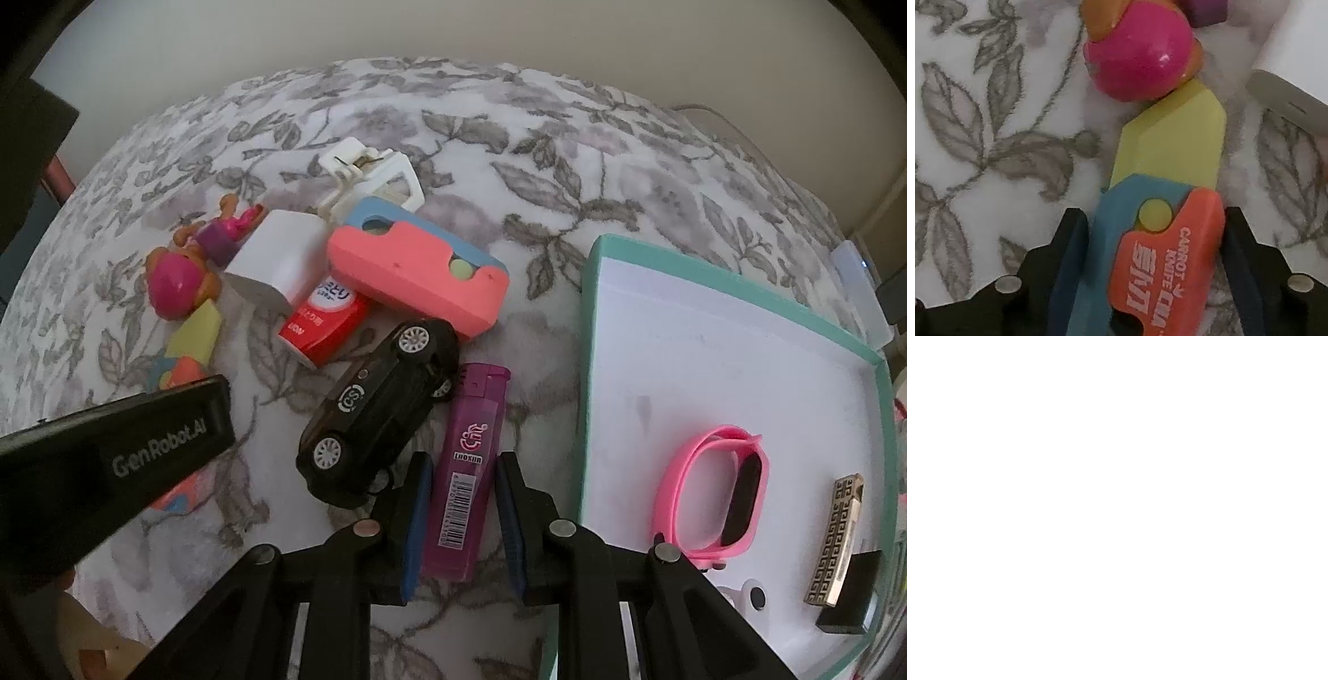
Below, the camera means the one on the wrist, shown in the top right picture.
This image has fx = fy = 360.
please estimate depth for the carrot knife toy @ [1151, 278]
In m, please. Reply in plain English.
Around 0.098 m.

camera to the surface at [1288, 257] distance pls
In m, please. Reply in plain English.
About 0.119 m.

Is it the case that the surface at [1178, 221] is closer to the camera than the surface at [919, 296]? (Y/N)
Y.

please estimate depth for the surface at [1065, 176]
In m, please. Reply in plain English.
0.134 m.

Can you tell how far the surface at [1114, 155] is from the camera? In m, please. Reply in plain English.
The surface at [1114, 155] sits about 0.132 m away.

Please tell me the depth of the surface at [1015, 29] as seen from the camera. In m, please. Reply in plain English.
Maybe 0.144 m.

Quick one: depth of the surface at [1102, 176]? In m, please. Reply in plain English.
The surface at [1102, 176] sits about 0.132 m away.

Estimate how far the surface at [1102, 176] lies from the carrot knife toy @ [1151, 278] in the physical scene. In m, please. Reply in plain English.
Roughly 0.047 m in a straight line.

